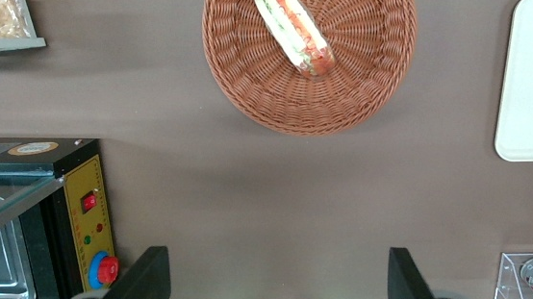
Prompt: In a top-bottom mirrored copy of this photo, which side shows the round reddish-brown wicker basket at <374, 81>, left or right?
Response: right

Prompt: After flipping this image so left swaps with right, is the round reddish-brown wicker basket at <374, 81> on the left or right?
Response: left

